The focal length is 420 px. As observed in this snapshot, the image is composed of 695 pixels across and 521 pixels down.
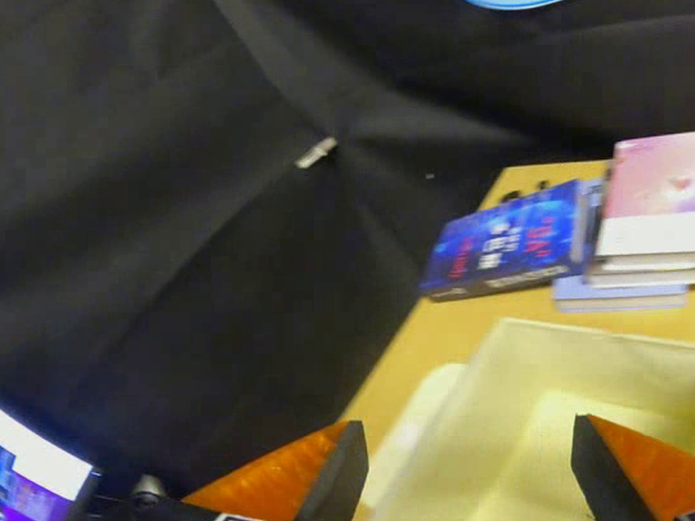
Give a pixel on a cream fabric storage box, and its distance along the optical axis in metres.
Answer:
[536,447], 0.367 metres

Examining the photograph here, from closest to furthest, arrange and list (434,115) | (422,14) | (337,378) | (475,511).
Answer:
(475,511) < (422,14) < (434,115) < (337,378)

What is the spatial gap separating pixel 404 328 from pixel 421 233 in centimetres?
47.2

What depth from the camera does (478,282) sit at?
0.557 m

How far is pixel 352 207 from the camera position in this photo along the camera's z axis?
105.4 centimetres

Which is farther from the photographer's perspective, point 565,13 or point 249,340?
point 249,340

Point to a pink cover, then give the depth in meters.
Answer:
(671, 202), 0.364 meters

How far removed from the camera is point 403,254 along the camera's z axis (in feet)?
3.762

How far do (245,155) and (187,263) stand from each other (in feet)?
0.955

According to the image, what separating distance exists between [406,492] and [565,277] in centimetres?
34.8

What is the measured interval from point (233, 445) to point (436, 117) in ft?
3.043

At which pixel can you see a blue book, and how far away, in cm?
(510, 241), 55.1 cm

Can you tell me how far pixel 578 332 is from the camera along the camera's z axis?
0.887 feet

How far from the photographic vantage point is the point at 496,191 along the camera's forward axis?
81.3 centimetres

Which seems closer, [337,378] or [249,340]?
[249,340]

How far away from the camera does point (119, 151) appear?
73.3cm

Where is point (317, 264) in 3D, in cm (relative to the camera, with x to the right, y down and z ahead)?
(-7.3, 1.0, 99.8)

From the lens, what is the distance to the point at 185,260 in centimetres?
82.1

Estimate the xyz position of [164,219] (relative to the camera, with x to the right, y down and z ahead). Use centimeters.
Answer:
(-37.6, -9.0, 79.4)

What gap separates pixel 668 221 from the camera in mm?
349

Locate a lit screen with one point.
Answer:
[8,472]
